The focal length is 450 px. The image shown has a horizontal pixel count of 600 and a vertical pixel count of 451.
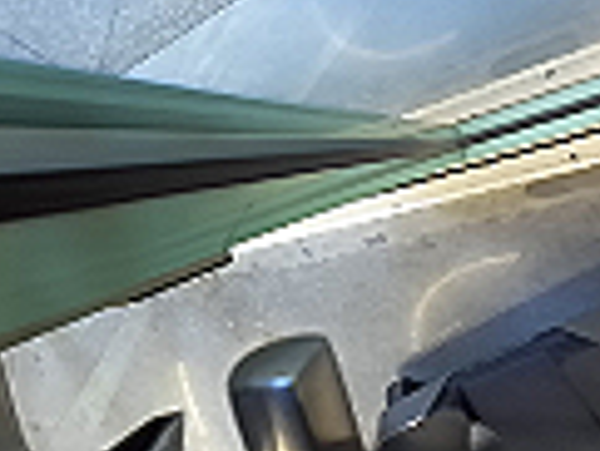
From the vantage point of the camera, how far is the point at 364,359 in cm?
122.2

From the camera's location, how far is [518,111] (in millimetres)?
740

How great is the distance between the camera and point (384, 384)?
120.7cm

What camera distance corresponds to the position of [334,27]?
1157mm

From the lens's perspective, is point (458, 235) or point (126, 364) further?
point (126, 364)

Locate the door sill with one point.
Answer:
(582, 141)

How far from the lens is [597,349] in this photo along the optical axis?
761 millimetres

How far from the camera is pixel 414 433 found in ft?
2.976

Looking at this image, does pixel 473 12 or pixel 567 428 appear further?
pixel 473 12

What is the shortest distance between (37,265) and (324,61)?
3.706ft

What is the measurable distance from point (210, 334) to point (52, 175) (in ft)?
4.503

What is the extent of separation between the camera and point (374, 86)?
3.740 feet

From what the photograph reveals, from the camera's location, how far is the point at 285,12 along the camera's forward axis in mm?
1136

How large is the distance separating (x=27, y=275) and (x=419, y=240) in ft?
3.369

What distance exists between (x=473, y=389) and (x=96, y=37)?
4.196 ft

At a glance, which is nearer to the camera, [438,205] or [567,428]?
[567,428]

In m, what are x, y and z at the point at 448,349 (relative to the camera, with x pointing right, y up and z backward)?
(0.357, -0.300, -1.114)

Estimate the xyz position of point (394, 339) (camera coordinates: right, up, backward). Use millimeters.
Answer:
(240, -294, -1176)
